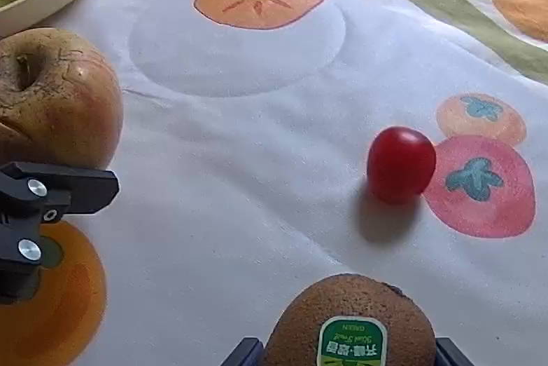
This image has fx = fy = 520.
[request] If the image were flipped top-to-bottom, would the red cherry tomato at pixel <400, 164> lie to the left or right of the apple?
[reply] right
[request] If a sheet slid horizontally across the camera's lens and covered the red cherry tomato at pixel <400, 164> before the apple, which side did it come in from, right or left?
[reply] right
[request] Measuring in pixels up from the bottom edge of the photo, is the red cherry tomato at pixel <400, 164> at a lesser height than the apple?
[reply] yes
[request] In a depth map coloured red for near and blue for far, would the apple be bluer than the red cherry tomato at pixel <400, 164>?
[reply] no
[request] Suppose someone stood far beyond both objects, looking straight back toward the camera. Which would be nearer to them, the apple or the red cherry tomato at pixel <400, 164>?
[reply] the red cherry tomato
